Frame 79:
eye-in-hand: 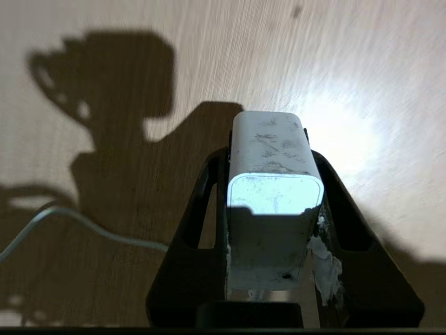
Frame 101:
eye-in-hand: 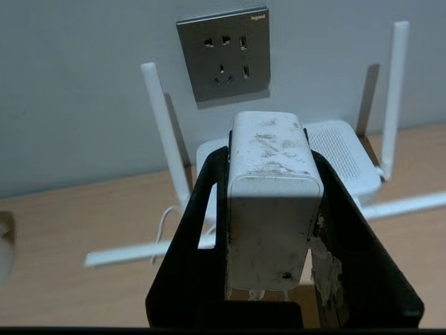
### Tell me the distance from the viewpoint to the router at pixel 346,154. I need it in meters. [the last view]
around 0.357 meters

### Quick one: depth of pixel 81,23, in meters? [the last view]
around 0.277 meters

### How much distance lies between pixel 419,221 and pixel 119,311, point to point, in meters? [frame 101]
around 0.347 meters

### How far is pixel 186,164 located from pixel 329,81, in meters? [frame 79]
around 0.108 meters

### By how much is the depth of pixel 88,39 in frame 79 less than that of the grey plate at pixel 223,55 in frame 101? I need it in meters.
0.107 meters

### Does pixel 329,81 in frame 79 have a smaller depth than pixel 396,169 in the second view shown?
yes

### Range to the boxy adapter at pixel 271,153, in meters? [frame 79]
around 0.107 meters

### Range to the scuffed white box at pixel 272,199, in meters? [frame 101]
around 0.103 meters

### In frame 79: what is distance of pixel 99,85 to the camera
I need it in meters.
around 0.198 meters

